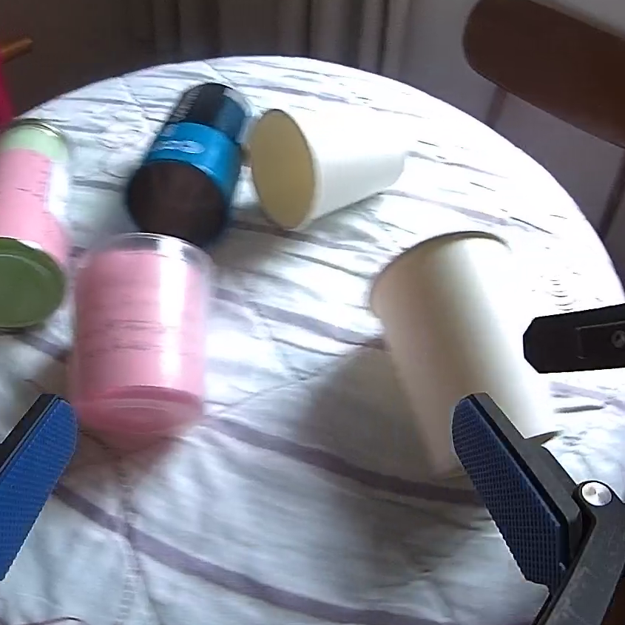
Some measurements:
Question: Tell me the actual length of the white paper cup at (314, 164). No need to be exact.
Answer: 92 mm.

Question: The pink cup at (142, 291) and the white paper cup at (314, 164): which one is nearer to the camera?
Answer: The pink cup.

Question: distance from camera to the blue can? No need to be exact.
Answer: 245 mm.

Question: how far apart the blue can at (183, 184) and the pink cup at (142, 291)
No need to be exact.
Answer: 89 mm.

